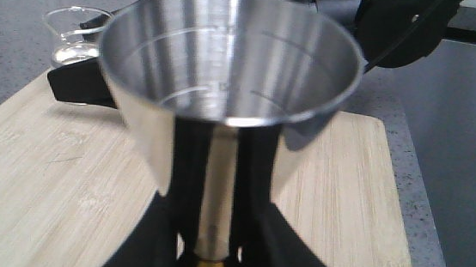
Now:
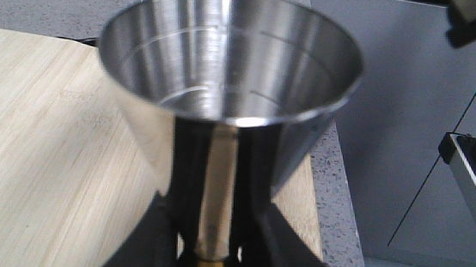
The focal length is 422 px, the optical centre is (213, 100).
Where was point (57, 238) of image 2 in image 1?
hidden
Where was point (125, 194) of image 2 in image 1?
hidden
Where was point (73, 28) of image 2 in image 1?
hidden
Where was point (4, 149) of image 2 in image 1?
[119, 173]
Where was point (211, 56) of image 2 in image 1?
moved
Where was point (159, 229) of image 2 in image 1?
on the gripper
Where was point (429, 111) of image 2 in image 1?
out of view
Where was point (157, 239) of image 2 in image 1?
on the gripper
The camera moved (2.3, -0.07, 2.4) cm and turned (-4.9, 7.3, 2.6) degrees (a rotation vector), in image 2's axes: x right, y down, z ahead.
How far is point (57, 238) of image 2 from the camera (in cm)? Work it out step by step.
In image 1: hidden, so can't triangulate
Depth ≈ 18.8 cm
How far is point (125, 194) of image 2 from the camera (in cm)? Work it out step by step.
In image 1: hidden, so can't triangulate
Depth ≈ 21.2 cm
